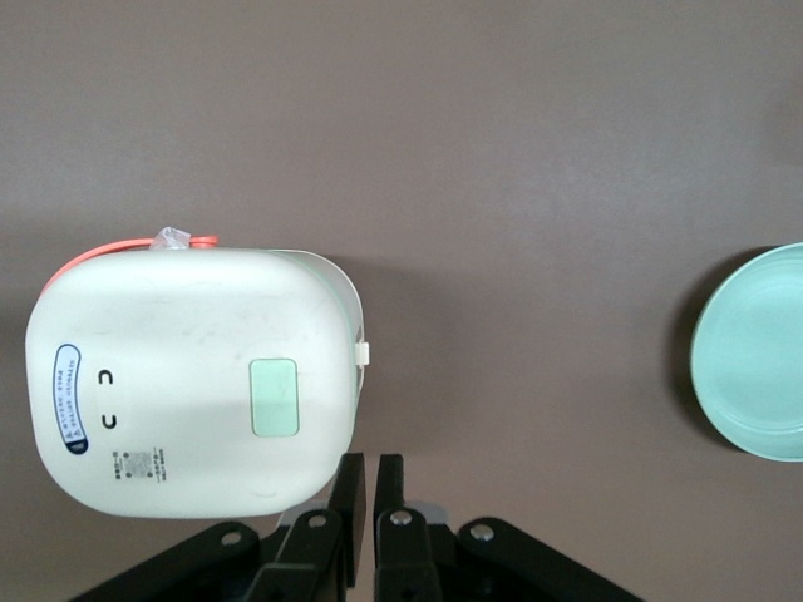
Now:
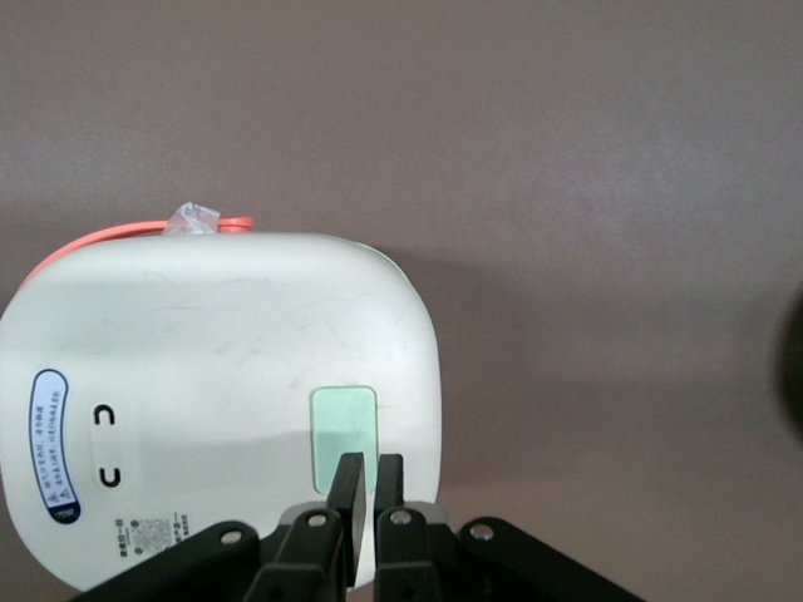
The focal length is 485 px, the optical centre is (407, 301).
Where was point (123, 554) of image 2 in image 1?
[118, 477]
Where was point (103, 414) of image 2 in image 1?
[105, 376]
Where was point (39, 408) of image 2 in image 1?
[60, 371]
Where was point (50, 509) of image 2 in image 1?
[67, 444]
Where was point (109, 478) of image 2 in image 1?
[109, 422]
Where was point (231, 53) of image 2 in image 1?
[212, 97]
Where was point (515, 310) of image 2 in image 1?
[445, 309]
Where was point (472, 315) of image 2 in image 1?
[409, 312]
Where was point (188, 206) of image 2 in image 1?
[168, 229]
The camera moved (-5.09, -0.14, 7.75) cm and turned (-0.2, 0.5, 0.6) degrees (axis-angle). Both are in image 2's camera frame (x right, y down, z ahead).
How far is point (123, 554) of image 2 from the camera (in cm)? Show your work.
In image 1: (118, 477)
Lens distortion: small
Without the rotation = (118, 477) rotated by (0.2, -0.5, -0.6) degrees = (114, 479)
Shift in y = 479 - 554 = -75 px
Pixels from centre = 479 - 301 = 178 px
Depth = (focal length × move down - pixels from centre × move ahead) / shift = (485 × (-0.14) - 178 × 7.75) / (-75) = (-67.9 - 1379.5) / (-75) = -1447.4 / (-75) = 19.3 cm
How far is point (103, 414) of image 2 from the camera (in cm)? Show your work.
In image 1: (105, 376)
Lens distortion: small
Without the rotation = (105, 376) rotated by (0.2, -0.5, -0.6) degrees = (100, 378)
Shift in y = 378 - 414 = -36 px
Pixels from centre = 378 - 301 = 77 px
Depth = (focal length × move down - pixels from centre × move ahead) / shift = (485 × (-0.14) - 77 × 7.75) / (-36) = (-67.9 - 596.75) / (-36) = -664.65 / (-36) = 18.5 cm
